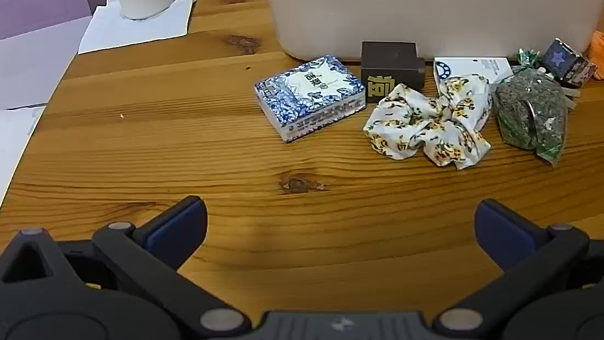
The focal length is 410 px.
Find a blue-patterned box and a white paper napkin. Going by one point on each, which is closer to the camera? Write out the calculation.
Blue-patterned box: at (318, 93), depth ≈ 27.4 cm
White paper napkin: at (109, 29), depth ≈ 39.1 cm
Compare the depths: 27.4 < 39.1
Closer to the camera: blue-patterned box
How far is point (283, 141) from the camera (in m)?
0.273
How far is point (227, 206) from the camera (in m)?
0.239
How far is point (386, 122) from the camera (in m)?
0.265
